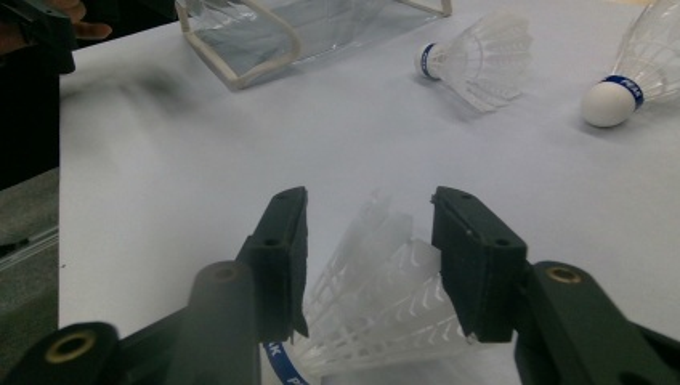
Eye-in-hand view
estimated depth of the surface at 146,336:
6 centimeters
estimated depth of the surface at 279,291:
7 centimeters
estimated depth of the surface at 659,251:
15 centimeters
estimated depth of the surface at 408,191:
19 centimeters
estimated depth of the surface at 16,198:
134 centimeters
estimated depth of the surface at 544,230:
16 centimeters
